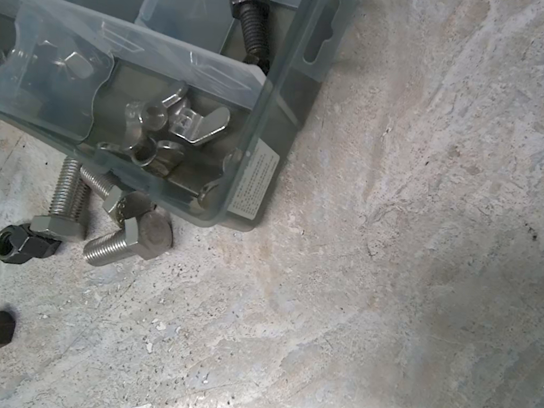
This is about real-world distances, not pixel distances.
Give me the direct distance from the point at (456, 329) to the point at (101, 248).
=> 0.200 m
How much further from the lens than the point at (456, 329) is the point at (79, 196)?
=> 0.101 m
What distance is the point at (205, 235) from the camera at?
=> 0.221 m
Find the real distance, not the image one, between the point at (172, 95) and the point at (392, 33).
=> 0.133 m
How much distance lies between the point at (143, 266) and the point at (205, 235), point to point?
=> 0.044 m
